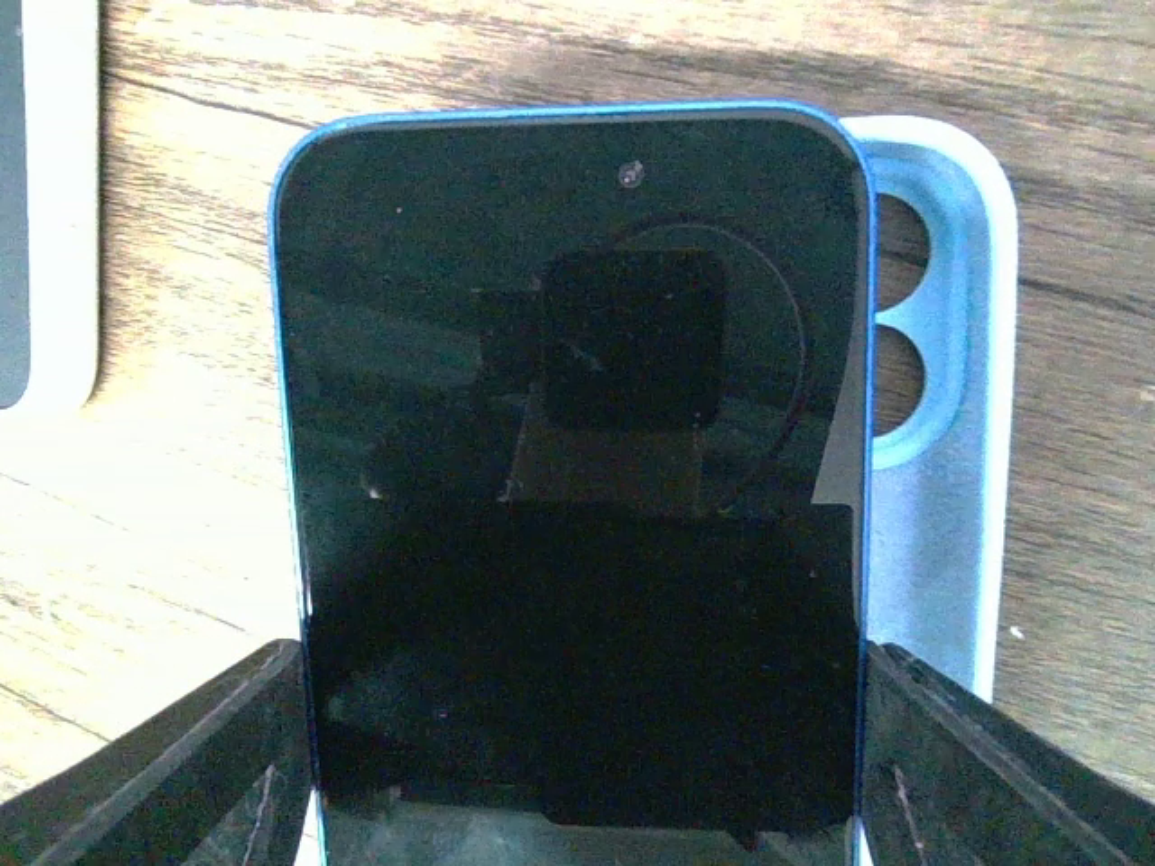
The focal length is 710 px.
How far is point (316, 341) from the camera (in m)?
0.087
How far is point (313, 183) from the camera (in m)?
0.085
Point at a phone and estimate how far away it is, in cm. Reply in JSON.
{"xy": [574, 329], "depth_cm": 8.5}
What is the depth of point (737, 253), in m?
0.082
